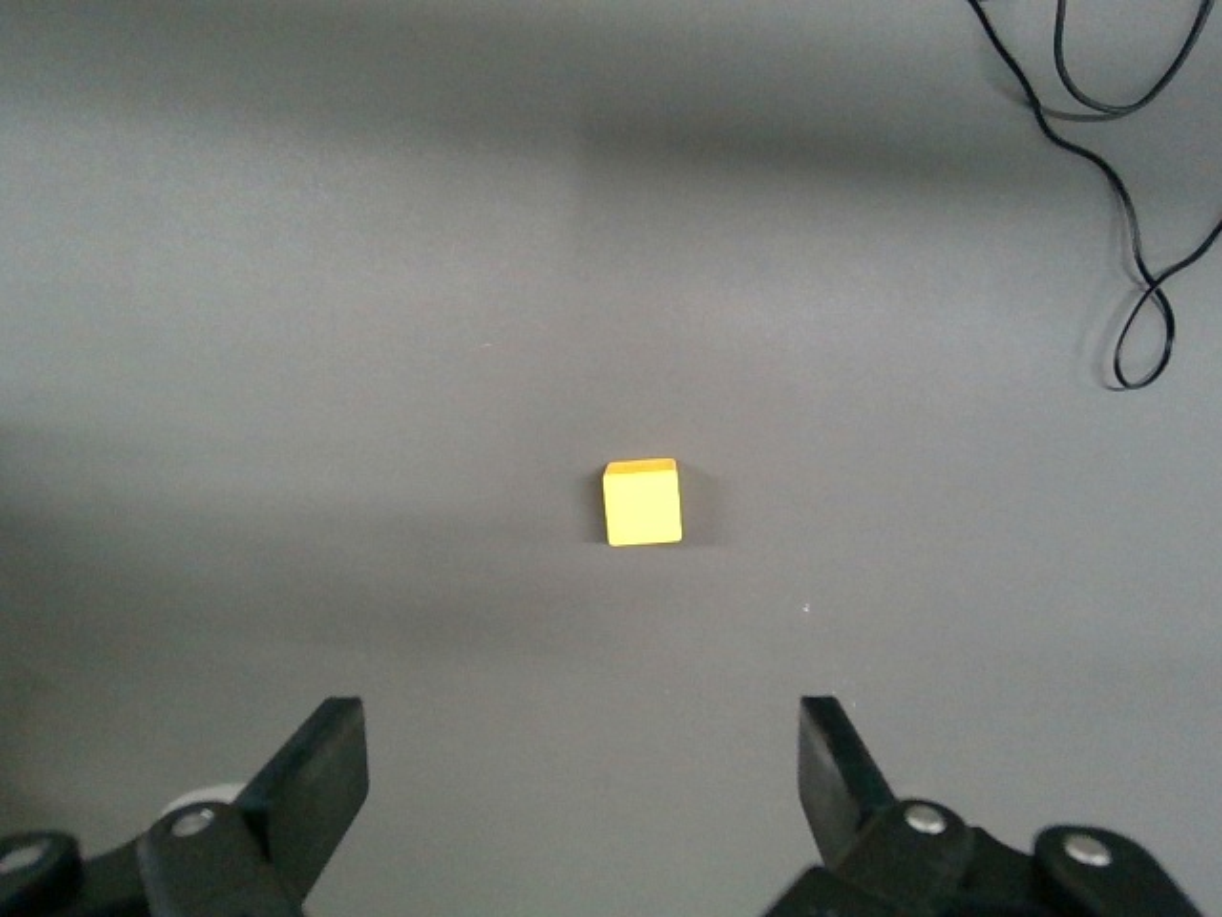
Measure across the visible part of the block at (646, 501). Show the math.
Physical size ≈ 4.8 cm
Edges: (607, 505), (679, 499)
Size in the image = √((679 − 607)² + (505 − 499)²) = 72 px
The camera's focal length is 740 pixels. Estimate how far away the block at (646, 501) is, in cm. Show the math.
Depth = focal length × physical size / size in the image = 740 × 4.8 / 72 = 49.3 cm
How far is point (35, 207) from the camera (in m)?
0.532
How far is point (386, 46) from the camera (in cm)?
50.5
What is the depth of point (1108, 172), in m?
0.500
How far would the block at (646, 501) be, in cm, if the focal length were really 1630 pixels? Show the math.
Depth = focal length × physical size / size in the image = 1630 × 4.8 / 72 = 108.7 cm
